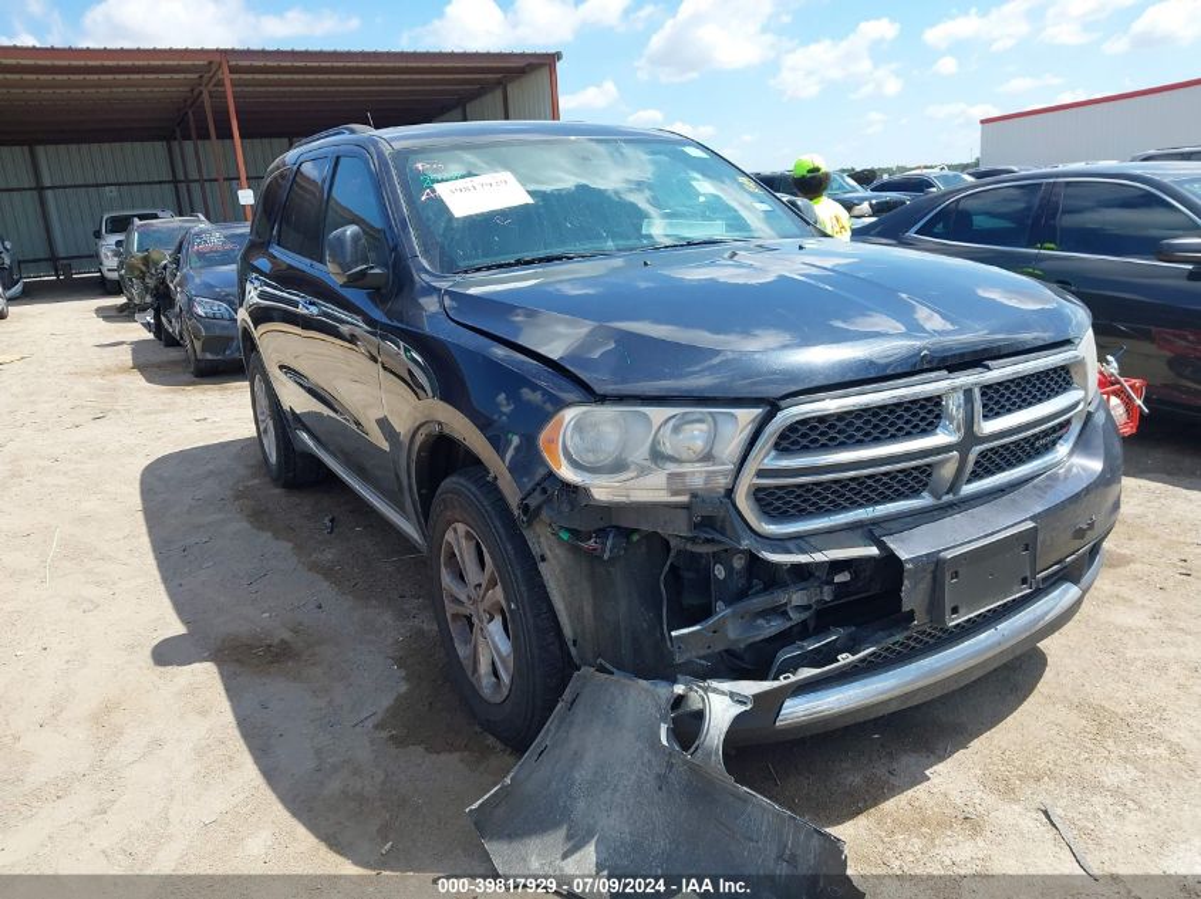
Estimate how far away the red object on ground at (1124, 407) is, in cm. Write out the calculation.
Endpoints: (1122, 376), (1122, 437)
Physical size ≈ 27.2 cm
Size in pixels = 437 - 376 = 61 px
Focal length ≈ 930 px
Distance from the camera = focal length · physical size / size in pixels = 930 · 27.2 / 61 = 414.7 cm
